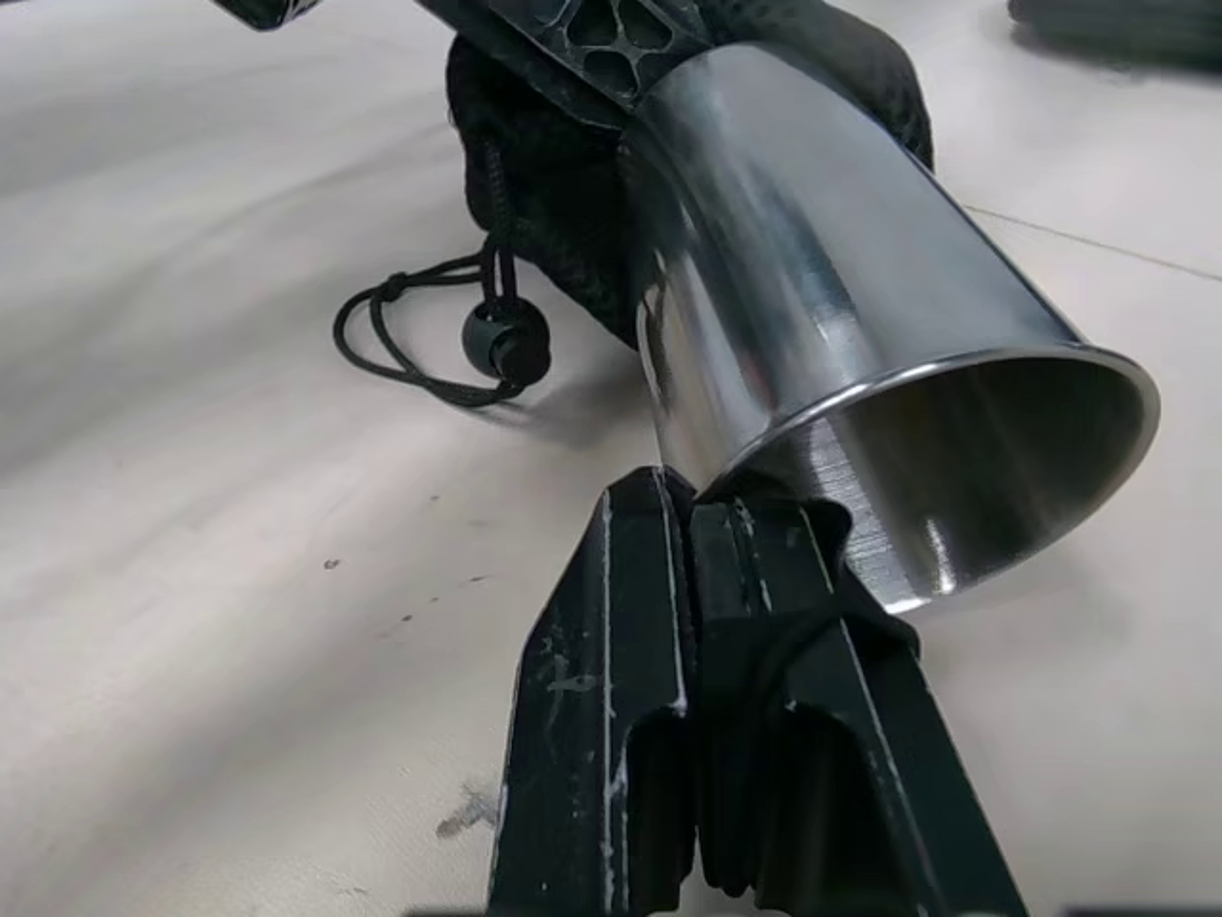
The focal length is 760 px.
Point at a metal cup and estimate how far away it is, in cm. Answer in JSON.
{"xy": [808, 256], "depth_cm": 8.5}
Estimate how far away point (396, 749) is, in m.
0.104
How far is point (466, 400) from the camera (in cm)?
15.5
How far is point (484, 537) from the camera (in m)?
0.130
